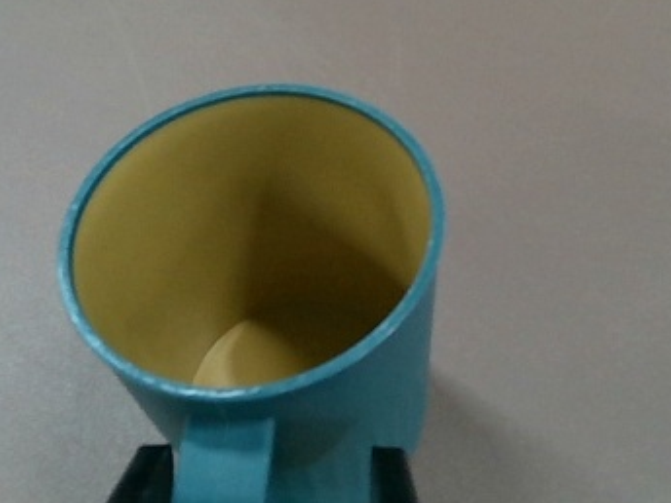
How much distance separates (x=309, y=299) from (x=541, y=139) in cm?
11.7

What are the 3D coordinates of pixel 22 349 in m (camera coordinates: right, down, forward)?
(-0.109, 0.034, 0.260)

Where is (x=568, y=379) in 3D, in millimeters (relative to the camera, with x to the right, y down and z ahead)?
(72, 40, 238)

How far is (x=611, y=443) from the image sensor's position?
224 millimetres

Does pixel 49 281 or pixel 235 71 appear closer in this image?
pixel 49 281

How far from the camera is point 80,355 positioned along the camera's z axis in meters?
0.257

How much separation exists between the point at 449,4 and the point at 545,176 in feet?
0.373

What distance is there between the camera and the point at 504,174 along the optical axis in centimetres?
28.9

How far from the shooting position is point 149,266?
0.652 feet

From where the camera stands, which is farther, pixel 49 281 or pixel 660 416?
pixel 49 281

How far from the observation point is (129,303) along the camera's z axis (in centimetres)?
19.1

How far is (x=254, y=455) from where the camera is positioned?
139 mm

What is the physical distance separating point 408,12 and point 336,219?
17.6 centimetres

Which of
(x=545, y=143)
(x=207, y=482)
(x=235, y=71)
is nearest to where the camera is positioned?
(x=207, y=482)

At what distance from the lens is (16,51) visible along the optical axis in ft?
1.189

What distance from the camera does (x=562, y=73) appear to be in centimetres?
32.0

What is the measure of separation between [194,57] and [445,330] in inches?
7.17

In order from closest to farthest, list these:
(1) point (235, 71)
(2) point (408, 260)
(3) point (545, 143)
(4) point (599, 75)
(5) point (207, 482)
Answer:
(5) point (207, 482) → (2) point (408, 260) → (3) point (545, 143) → (4) point (599, 75) → (1) point (235, 71)

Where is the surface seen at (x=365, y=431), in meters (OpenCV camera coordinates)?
(0.007, 0.039, 0.167)

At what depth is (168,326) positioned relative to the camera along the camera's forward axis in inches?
8.61

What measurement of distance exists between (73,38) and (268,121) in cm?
22.1

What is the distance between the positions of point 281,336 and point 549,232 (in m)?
0.102

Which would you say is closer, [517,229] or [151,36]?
[517,229]
